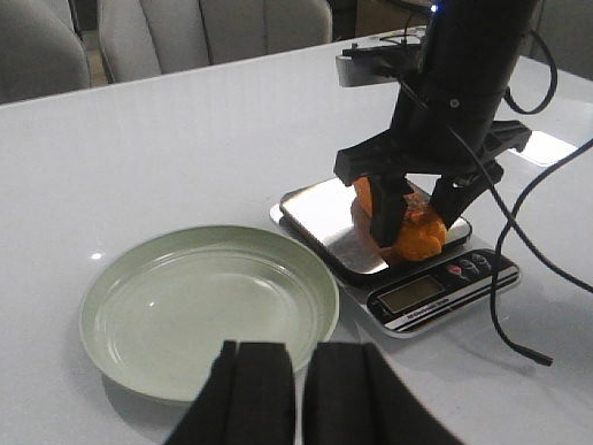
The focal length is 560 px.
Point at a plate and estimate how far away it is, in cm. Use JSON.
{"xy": [190, 290], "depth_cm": 47.4}
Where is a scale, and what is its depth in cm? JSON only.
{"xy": [407, 296], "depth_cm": 44.9}
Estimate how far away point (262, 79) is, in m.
0.882
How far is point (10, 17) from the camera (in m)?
0.943
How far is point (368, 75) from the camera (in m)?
0.434
